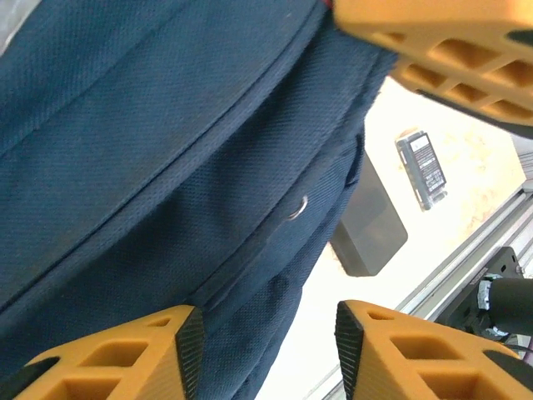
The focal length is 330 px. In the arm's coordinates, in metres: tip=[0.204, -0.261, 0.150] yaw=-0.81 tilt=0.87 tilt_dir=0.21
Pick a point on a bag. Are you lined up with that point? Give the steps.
Bag: pixel (260, 95)
Spot straight below the gripper: (151, 296)
Gap right in the picture ≈ -0.016 m (as if seen from straight overhead; perspective puts the point's pixel right of the landing spot)
Gap up in the picture ≈ 0.054 m
Picture right, in the arm's axes = (cos(yaw), sin(yaw)) = (cos(-0.81), sin(-0.81)) = (0.689, -0.724)
Picture up, in the arm's axes = (-sin(yaw), cos(yaw)) = (0.724, 0.689)
Move = gap right × picture right + gap up × picture up = -0.016 × (0.689, -0.724) + 0.054 × (0.724, 0.689) = (0.028, 0.049) m
New position = tip + move = (0.204, -0.261) + (0.028, 0.049) = (0.232, -0.212) m
Distance to move = √(0.028² + 0.049²) = 0.056 m
Lined up (within 0.02 m)? 0.056 ≥ 0.02, so no
